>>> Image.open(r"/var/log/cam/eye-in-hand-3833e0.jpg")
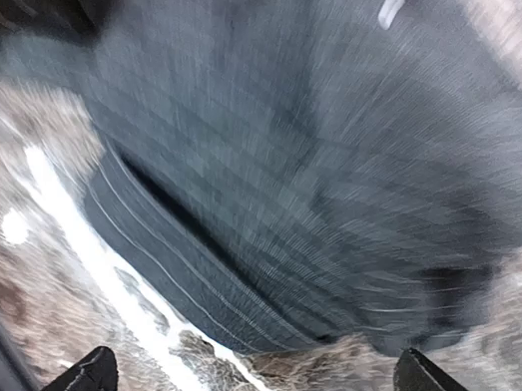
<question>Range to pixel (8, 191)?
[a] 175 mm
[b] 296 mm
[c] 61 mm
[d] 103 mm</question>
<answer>a</answer>
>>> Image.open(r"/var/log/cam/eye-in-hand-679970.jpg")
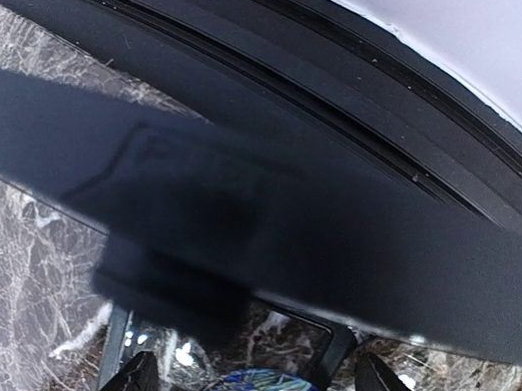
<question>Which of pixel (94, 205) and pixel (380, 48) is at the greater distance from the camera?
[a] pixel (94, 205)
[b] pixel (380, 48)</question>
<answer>b</answer>
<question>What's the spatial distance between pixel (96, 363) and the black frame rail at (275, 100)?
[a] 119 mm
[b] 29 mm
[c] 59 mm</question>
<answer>a</answer>
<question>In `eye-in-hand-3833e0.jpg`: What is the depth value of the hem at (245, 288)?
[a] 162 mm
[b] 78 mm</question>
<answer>a</answer>
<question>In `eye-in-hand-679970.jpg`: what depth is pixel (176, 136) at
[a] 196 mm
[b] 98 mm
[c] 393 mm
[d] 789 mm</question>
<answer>b</answer>
